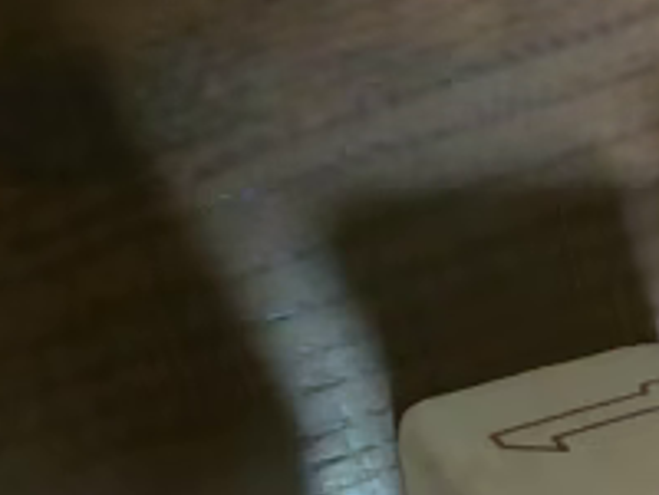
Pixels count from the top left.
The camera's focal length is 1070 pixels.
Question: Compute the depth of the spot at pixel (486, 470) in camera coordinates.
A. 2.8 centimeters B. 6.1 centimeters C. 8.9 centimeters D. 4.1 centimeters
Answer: C.

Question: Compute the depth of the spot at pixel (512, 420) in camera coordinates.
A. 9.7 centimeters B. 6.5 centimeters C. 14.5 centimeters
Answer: A.

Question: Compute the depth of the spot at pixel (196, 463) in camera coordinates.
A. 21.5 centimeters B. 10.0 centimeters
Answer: B.

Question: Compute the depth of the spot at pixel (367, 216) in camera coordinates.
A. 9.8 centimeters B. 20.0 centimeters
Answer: A.

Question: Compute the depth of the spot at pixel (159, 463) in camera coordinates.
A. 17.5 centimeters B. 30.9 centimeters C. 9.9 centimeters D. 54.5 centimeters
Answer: C.

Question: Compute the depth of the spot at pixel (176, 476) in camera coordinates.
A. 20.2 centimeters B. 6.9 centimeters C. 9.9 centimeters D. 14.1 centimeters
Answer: C.

